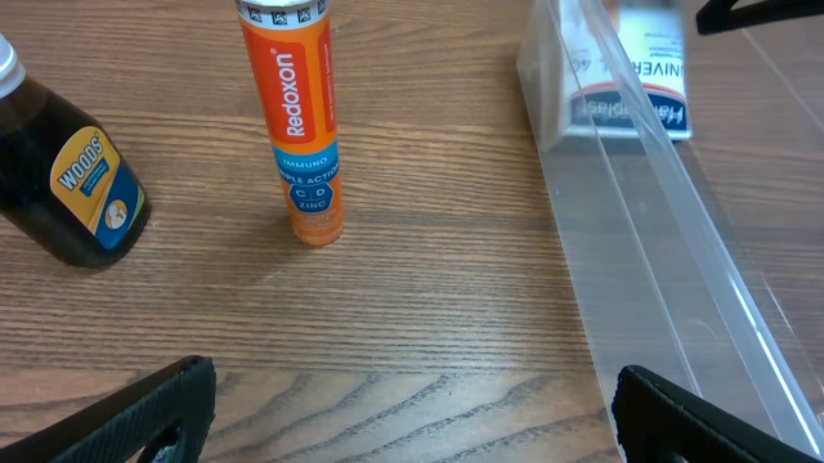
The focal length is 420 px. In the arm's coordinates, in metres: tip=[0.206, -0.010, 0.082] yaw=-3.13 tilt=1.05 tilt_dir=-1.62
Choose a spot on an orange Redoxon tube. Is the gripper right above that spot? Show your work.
Orange Redoxon tube: at (296, 116)
Where the gripper would land: (388, 438)
Gap right in the image ≈ -0.041 m
Gap up in the image ≈ 0.092 m
Image right, in the arm's axes = (cos(yaw), sin(yaw)) = (cos(-3.13), sin(-3.13)) = (-1.000, -0.012)
Image up, in the arm's axes = (-sin(yaw), cos(yaw)) = (0.012, -1.000)
Move = gap right · image right + gap up · image up = -0.041 · (-1.000, -0.012) + 0.092 · (0.012, -1.000) = (0.042, -0.092) m
Goal = tip + move = (0.206, -0.010) + (0.042, -0.092) = (0.248, -0.102) m
Distance to move = √(0.042² + (-0.092)²) = 0.101 m
Lined up (within 0.02 m)? 0.101 ≥ 0.02, so no
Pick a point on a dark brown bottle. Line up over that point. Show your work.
Dark brown bottle: at (65, 180)
Where the gripper would land: (388, 438)
Gap right in the image ≈ -0.135 m
Gap up in the image ≈ 0.084 m
Image right, in the arm's axes = (cos(yaw), sin(yaw)) = (cos(-3.13), sin(-3.13)) = (-1.000, -0.012)
Image up, in the arm's axes = (-sin(yaw), cos(yaw)) = (0.012, -1.000)
Move = gap right · image right + gap up · image up = -0.135 · (-1.000, -0.012) + 0.084 · (0.012, -1.000) = (0.136, -0.082) m
Goal = tip + move = (0.206, -0.010) + (0.136, -0.082) = (0.342, -0.092) m
Distance to move = √(0.136² + (-0.082)²) = 0.159 m
Lined up already (within 0.02 m)? 0.159 ≥ 0.02, so no
